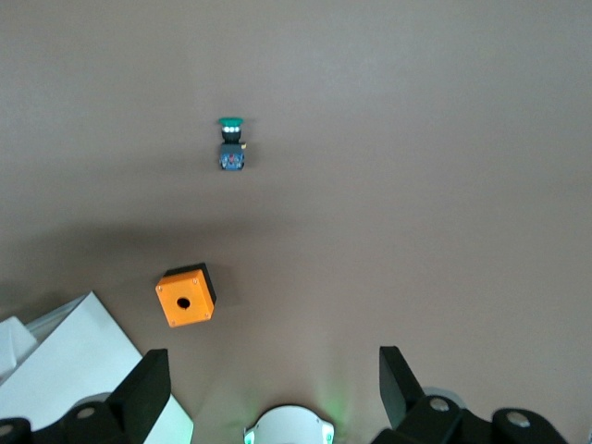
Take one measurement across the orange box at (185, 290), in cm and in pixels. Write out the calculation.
Physical span ≈ 9.7 cm
Edge pixels: (180, 267), (192, 322)
Span in the image = √((192 − 180)² + (322 − 267)²) = 56 px
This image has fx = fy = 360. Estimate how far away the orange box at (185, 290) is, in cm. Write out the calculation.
Distance = focal length × physical span / span in the image = 360 × 9.7 / 56 = 62.4 cm
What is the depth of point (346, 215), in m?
0.62
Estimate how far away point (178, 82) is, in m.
0.54
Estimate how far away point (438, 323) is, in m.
0.70
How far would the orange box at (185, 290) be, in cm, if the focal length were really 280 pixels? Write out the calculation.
Distance = focal length × physical span / span in the image = 280 × 9.7 / 56 = 48.5 cm
